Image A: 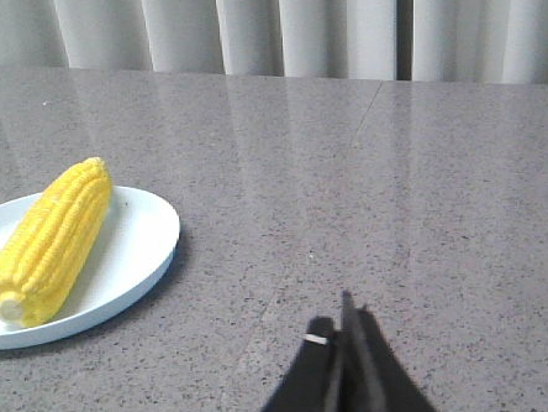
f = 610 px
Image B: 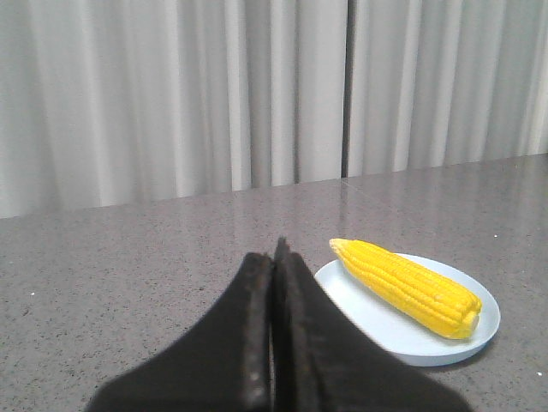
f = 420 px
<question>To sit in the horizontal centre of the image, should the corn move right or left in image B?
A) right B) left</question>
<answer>B)</answer>
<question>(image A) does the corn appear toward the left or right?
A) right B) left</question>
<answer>B)</answer>
